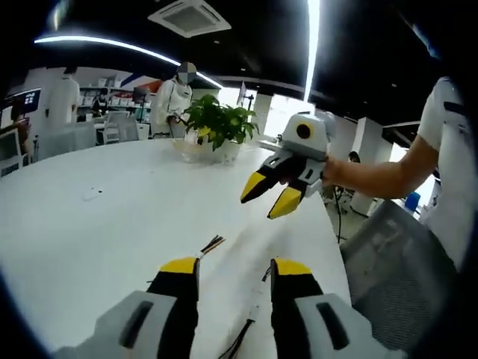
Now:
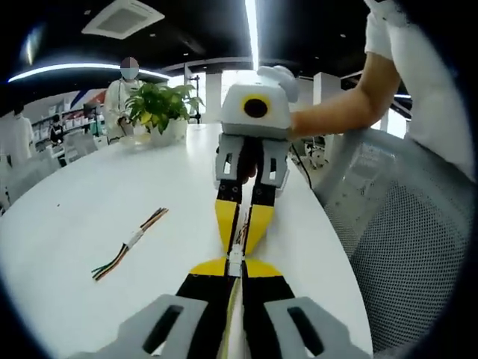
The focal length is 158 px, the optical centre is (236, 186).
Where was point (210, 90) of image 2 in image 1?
[259, 110]
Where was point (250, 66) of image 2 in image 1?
[301, 96]
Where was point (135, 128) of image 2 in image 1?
[187, 135]
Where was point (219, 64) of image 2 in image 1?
[272, 87]
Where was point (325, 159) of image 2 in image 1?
[350, 206]
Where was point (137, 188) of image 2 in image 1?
[191, 204]
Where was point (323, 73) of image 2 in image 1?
[367, 119]
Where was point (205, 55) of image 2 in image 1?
[260, 75]
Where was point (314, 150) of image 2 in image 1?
[342, 195]
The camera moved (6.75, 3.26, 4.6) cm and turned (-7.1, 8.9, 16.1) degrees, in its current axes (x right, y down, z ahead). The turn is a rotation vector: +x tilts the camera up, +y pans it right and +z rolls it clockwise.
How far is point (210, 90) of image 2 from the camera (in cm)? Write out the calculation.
In image 1: (259, 110)
Lens distortion: too large to triangulate
Depth ≈ 477.3 cm
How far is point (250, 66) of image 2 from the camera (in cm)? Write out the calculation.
In image 1: (301, 96)
Lens distortion: too large to triangulate
Depth ≈ 422.3 cm
